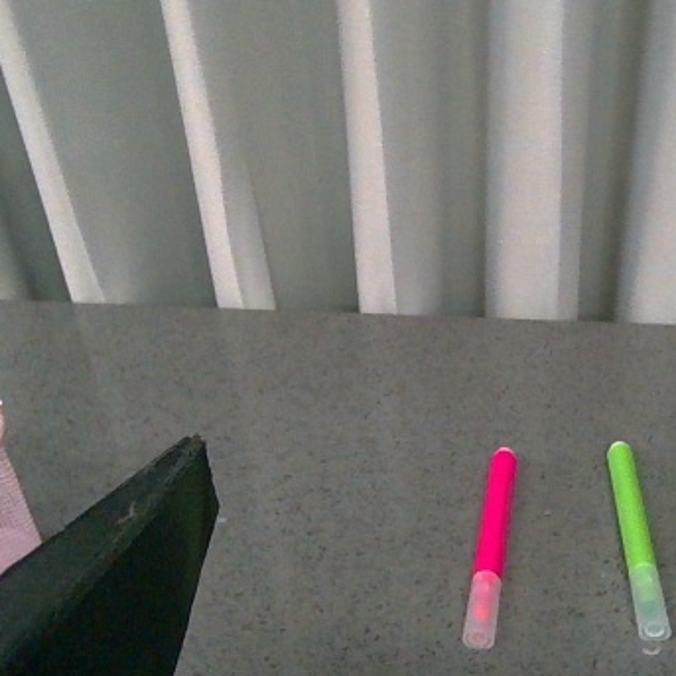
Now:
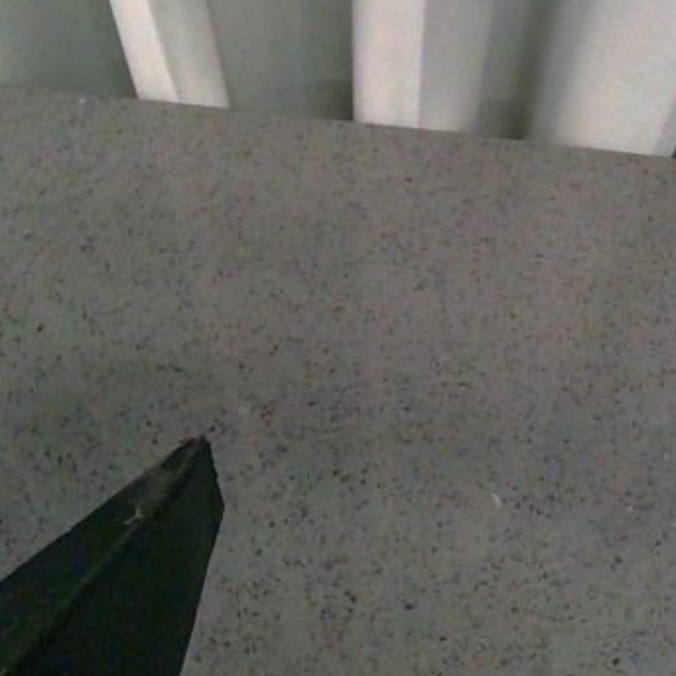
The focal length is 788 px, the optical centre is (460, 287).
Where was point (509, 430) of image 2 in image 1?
[440, 465]
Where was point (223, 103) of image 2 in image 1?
[272, 306]
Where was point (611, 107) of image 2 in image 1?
[521, 288]
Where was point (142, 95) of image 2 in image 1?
[221, 304]
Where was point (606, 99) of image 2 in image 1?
[517, 283]
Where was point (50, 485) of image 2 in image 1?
hidden
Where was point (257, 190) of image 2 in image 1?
[290, 352]
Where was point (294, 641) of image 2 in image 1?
[290, 568]
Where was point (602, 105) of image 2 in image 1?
[515, 287]
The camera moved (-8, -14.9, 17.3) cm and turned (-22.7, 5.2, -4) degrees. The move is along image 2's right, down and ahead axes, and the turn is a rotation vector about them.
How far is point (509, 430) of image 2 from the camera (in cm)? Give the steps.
Match in image 1: (440, 465)
Lens distortion: small
With the camera's turn undone = (440, 465) rotated by (22.7, -5.2, 4) degrees = (366, 144)
Parallax in y = 144 − 430 = -286 px
Pixels from centre = 144 − 287 = -143 px
Depth = (focal length × move down − pixels from centre × move ahead) / parallax = (788 × (-14.9) − (-143) × 17.3) / (-286) = (-11741.2 − (-2473.9)) / (-286) = -9267.3 / (-286) = 32.4 cm
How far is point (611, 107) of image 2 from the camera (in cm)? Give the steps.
Match in image 1: (521, 288)
Lens distortion: small
With the camera's turn undone = (521, 288) rotated by (22.7, -5.2, 4) degrees = (462, -39)
Parallax in x = 462 − 611 = -149 px
Pixels from centre = 462 − 460 = 2 px
Depth = (focal length × move right − pixels from centre × move ahead) / parallax = (788 × (-8) − 2 × 17.3) / (-149) = (-6304 − 34.6) / (-149) = -6338.6 / (-149) = 42.5 cm
